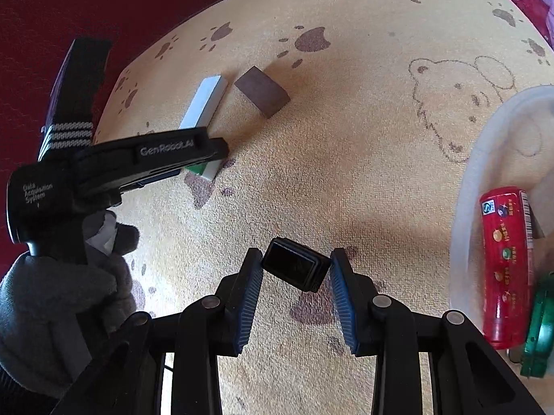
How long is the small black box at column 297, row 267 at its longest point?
About 1.2 inches
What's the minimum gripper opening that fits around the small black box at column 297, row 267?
About 0.8 inches
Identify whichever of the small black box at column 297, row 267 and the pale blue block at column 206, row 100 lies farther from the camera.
The pale blue block
